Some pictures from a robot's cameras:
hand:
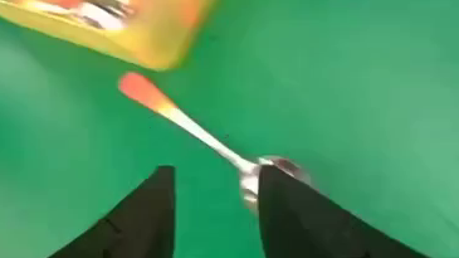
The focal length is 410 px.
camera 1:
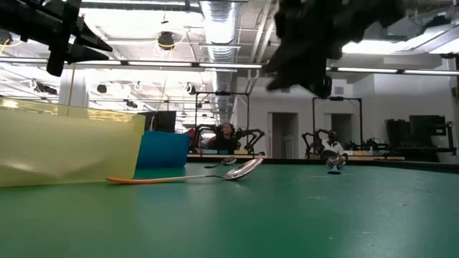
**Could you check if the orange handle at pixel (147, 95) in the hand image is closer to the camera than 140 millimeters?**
No

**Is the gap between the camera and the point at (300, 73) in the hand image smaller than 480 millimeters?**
Yes

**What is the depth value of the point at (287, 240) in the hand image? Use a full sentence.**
The camera sees the point at (287, 240) in the hand image at a depth of 83 millimeters.

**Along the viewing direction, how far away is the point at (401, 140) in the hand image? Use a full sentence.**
The z-distance from the camera to the point at (401, 140) in the hand image is 221 millimeters.

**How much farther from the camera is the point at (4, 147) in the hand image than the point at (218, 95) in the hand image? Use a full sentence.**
Depth-wise, the point at (4, 147) in the hand image exceeds the point at (218, 95) in the hand image by 67 millimeters.

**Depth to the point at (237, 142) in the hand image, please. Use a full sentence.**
The camera sees the point at (237, 142) in the hand image at a depth of 255 millimeters.

